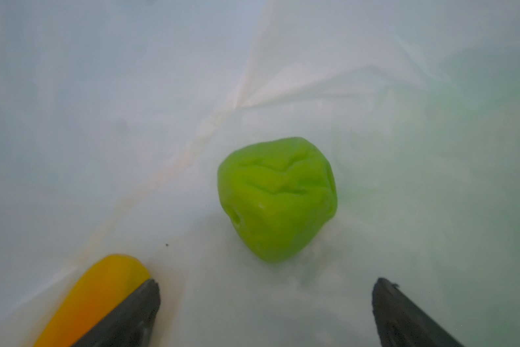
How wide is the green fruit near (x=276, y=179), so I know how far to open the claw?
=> about 2.7 in
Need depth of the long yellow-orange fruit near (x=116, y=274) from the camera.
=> about 5.9 in
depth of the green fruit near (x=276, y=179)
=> about 4.9 in
